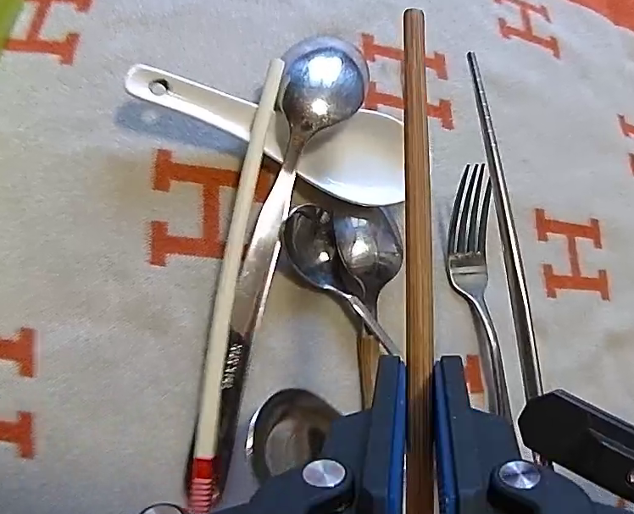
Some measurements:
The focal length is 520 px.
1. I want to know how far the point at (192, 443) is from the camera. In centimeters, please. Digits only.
17.2
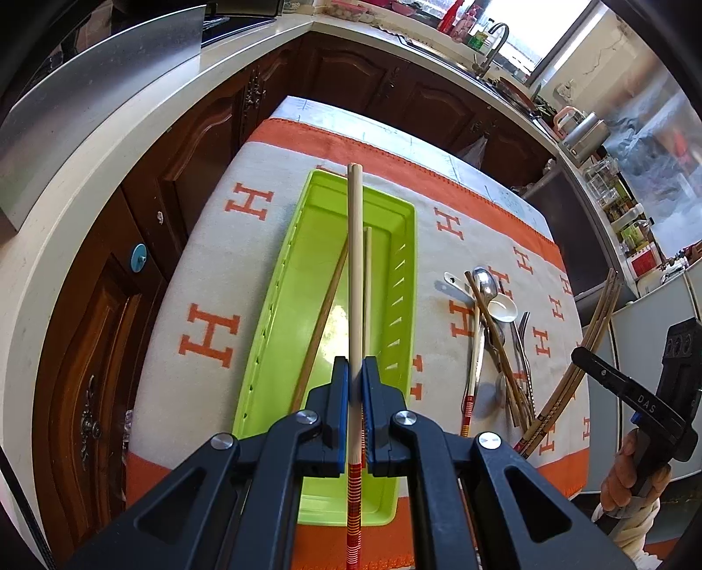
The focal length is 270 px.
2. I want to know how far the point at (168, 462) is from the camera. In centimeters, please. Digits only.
14.6
